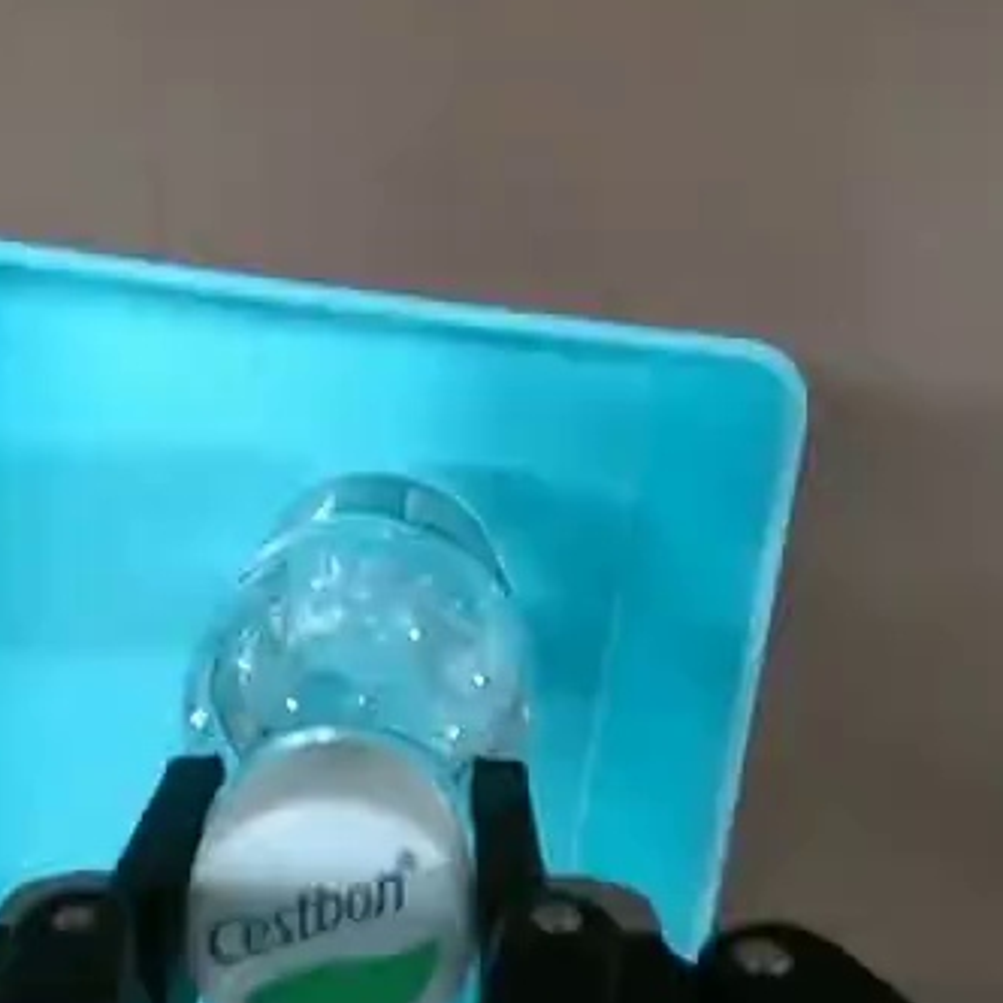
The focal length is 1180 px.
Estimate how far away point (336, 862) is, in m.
0.12
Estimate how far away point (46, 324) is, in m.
0.34
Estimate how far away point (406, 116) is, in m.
0.34
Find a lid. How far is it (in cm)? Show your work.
Pixel: (330, 938)
Opposite edges: (191, 900), (469, 900)
Span in pixels = 469 − 191 = 278 px
True span ≈ 2.9 cm
Distance from the camera = focal length × true span / span in pixels = 1180 × 2.9 / 278 = 12.3 cm
